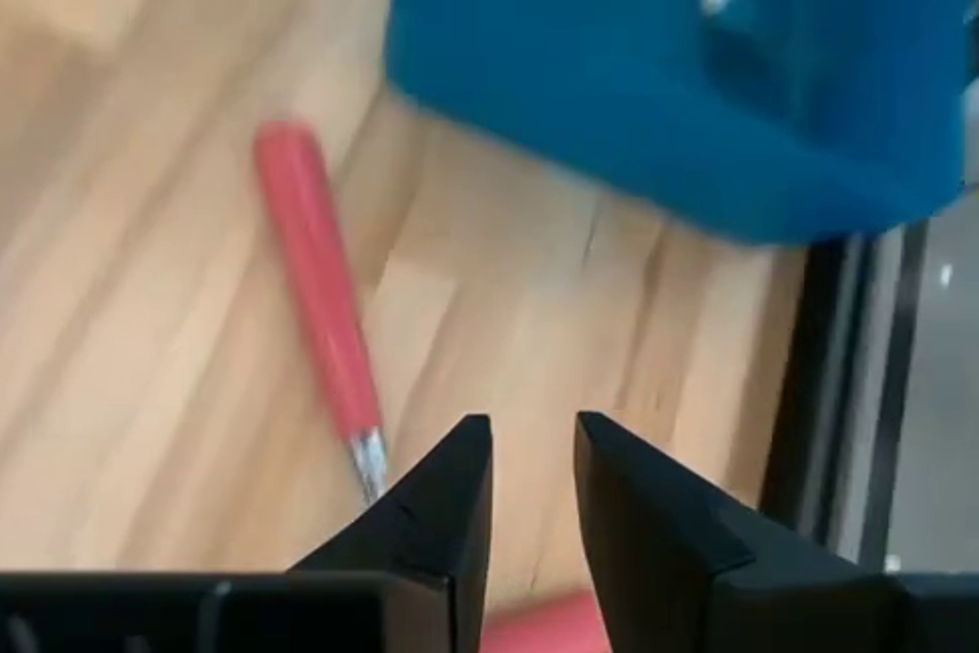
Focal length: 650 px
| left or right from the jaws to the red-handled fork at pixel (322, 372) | left |
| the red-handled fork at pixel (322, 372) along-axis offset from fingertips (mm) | 72 |
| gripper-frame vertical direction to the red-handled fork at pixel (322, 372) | down |
